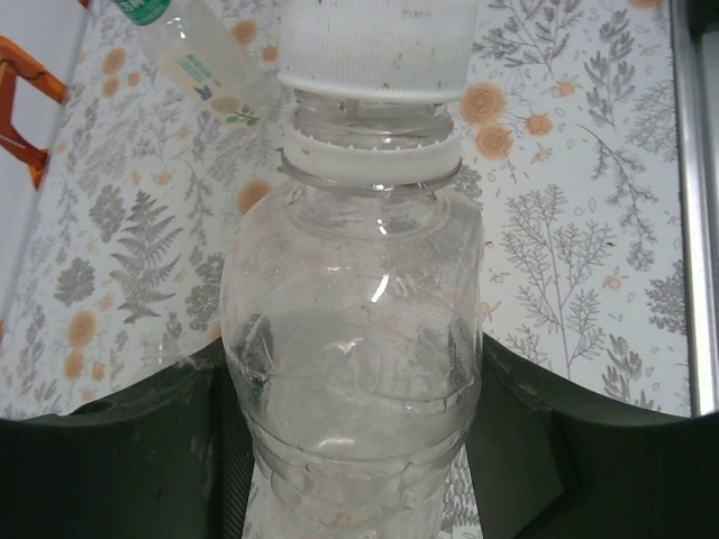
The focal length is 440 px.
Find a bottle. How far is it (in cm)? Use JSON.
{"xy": [183, 38], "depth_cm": 35.8}
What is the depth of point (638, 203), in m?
0.33
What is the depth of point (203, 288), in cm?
45.1
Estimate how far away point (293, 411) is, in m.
0.10
